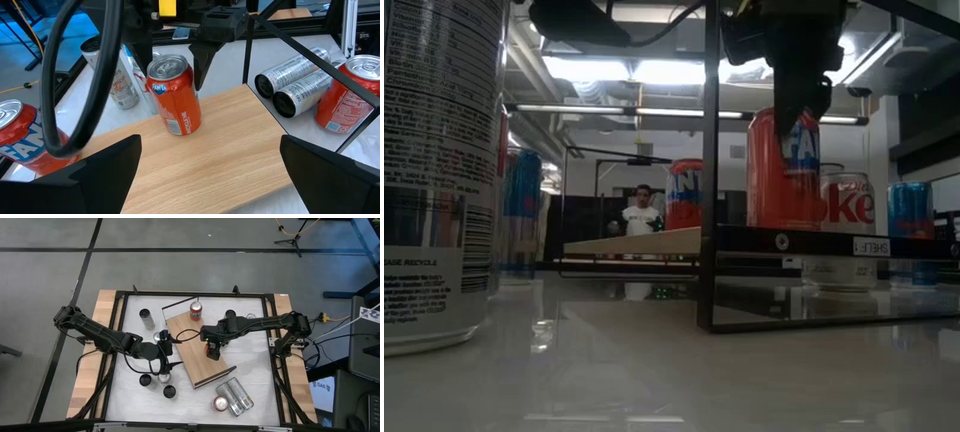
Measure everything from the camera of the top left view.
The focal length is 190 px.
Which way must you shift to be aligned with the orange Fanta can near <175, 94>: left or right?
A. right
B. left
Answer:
B
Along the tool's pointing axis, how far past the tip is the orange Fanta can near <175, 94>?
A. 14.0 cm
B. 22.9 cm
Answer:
A
